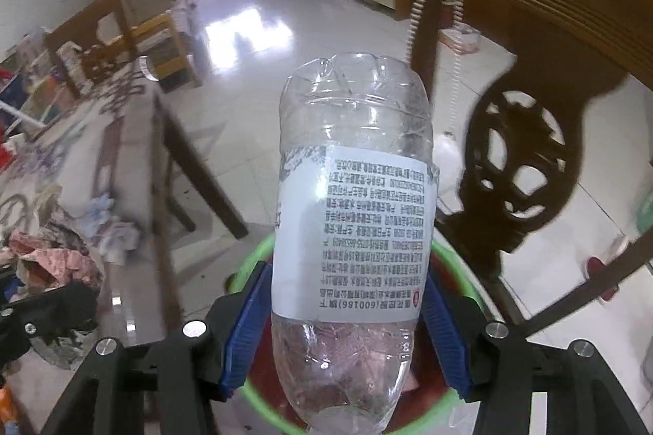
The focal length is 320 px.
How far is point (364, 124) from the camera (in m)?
0.097
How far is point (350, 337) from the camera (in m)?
0.086
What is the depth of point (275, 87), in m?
1.741
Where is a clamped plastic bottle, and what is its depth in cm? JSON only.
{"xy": [353, 225], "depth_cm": 8.8}
